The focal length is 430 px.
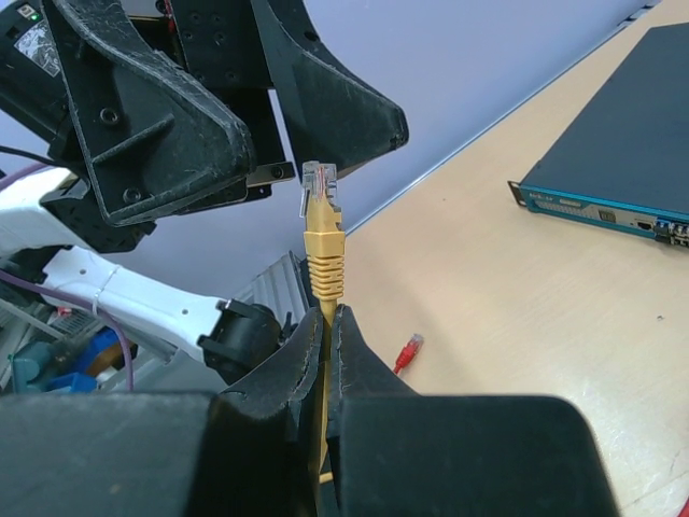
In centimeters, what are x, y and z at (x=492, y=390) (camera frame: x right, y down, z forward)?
(13.8, 12.2, 40.2)

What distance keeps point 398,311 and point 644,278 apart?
26.1 centimetres

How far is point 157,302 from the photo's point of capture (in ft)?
1.524

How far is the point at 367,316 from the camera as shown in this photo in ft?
1.858

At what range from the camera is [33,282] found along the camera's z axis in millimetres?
445

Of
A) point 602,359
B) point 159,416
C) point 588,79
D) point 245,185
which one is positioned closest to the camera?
point 159,416

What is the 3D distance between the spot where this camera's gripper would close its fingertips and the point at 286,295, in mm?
568

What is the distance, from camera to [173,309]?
1.521ft

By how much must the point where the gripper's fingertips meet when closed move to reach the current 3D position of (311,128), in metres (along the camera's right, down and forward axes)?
(-0.010, -0.077, 0.035)

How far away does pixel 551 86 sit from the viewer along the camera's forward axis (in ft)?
2.155

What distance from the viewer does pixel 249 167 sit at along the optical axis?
11.9cm

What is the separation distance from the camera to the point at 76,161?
26.0cm

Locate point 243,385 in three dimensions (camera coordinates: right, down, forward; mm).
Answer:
(-20, 24, 82)

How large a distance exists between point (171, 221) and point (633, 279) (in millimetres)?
650

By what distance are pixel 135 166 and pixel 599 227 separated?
1.487 ft

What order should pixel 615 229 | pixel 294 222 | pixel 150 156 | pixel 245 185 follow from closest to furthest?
pixel 150 156 → pixel 245 185 → pixel 615 229 → pixel 294 222

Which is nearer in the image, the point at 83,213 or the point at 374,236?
the point at 83,213

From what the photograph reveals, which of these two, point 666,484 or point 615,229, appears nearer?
point 666,484

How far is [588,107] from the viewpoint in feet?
1.662

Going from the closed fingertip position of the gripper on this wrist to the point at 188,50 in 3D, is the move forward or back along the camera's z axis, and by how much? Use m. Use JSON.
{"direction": "forward", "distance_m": 0.031}

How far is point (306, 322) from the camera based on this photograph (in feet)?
0.412

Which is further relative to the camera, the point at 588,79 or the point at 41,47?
the point at 588,79

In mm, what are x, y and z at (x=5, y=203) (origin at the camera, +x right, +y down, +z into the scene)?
(-293, -50, 362)

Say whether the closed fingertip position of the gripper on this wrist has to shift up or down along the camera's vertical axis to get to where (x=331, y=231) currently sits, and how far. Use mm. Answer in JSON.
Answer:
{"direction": "up", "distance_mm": 29}

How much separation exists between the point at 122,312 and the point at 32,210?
0.498 feet

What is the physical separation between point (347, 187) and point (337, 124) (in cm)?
58.1

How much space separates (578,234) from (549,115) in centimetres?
24.4
